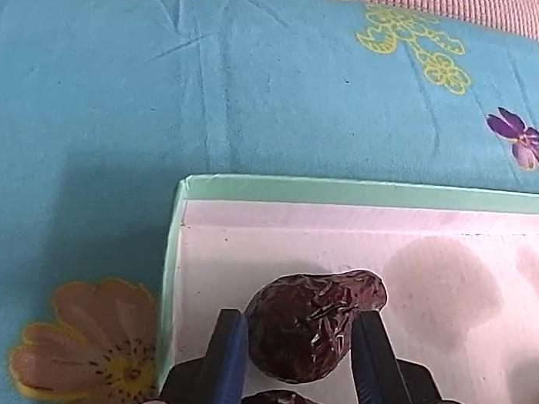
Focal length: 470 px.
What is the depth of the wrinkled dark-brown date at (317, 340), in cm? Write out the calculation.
Physical size ≈ 3.2 cm
Edge pixels: (314, 274), (320, 378)
Apparent size = √((320 − 314)² + (378 − 274)²) = 104 px
Distance = focal length × physical size / apparent size = 470 × 3.2 / 104 = 14.5 cm
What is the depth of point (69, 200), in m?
0.168
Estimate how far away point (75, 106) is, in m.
0.188
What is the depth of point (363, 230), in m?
0.192
